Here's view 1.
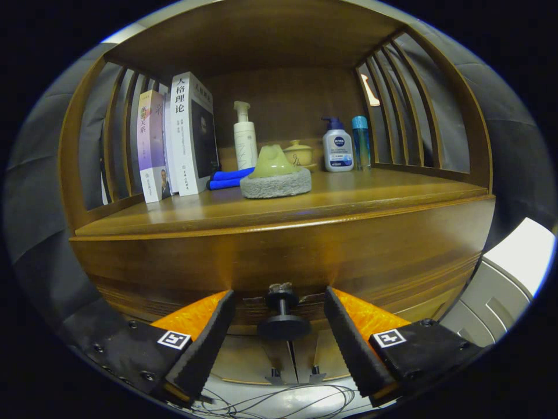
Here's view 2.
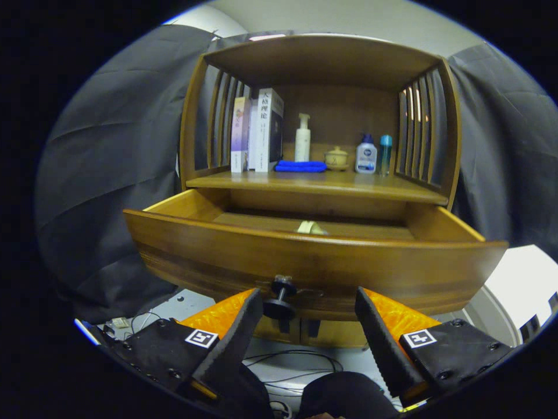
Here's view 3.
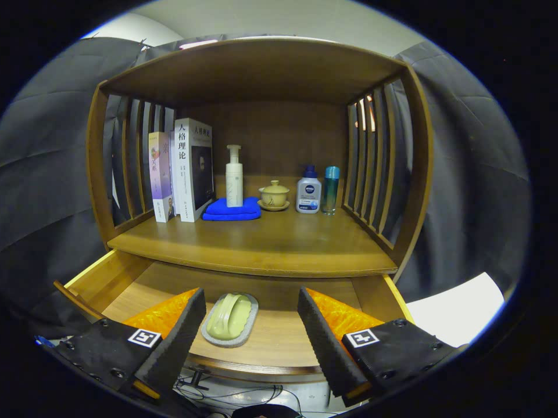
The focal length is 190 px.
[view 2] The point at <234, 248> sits 0.159 m from the camera.
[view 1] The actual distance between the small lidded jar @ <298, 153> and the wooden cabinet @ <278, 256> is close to 0.283 m.
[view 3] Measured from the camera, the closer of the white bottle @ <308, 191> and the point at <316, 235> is the point at <316, 235>.
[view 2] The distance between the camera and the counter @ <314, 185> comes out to 0.307 m.
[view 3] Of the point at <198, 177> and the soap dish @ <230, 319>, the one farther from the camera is the point at <198, 177>.
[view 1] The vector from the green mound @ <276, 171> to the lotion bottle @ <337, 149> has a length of 0.246 m.
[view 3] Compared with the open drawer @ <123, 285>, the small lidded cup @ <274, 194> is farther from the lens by 0.208 m.
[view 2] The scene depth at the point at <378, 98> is 0.482 m.
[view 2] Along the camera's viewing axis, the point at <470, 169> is 0.554 m out.
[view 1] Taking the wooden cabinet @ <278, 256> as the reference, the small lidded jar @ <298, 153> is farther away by 0.230 m.
